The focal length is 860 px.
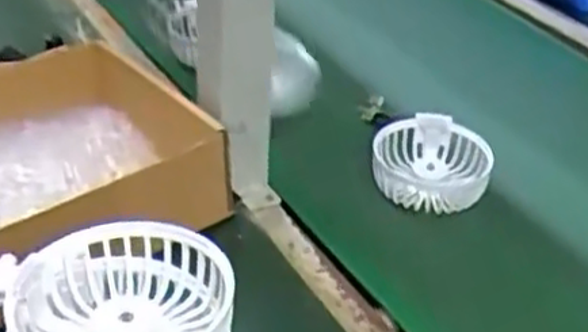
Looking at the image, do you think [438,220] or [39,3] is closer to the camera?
[438,220]

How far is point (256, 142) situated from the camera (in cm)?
58.7

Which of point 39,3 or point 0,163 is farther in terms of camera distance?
point 39,3

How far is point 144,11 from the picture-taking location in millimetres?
787

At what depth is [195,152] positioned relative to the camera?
0.54 metres

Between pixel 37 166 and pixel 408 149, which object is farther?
pixel 408 149

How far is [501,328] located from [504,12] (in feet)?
1.45

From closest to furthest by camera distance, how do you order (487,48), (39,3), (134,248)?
(134,248) → (39,3) → (487,48)

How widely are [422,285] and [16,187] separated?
0.28 metres

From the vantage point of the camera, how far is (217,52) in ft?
1.97

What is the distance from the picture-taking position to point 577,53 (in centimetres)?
83.2

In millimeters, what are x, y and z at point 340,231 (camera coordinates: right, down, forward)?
(35, 48, 640)

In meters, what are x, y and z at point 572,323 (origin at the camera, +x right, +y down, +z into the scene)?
(0.195, 0.110, 0.598)

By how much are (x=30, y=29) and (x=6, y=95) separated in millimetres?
282

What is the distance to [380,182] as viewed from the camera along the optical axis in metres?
0.63

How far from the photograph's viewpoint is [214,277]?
0.39 meters

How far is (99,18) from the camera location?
85.1 cm

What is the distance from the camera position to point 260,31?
1.872 ft

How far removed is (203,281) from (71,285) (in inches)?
2.32

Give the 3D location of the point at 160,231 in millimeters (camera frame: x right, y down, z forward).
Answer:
(-60, 29, 396)

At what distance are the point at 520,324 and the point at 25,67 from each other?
15.46 inches

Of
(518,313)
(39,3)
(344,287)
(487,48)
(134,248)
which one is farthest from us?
(487,48)

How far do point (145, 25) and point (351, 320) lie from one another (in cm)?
39.7
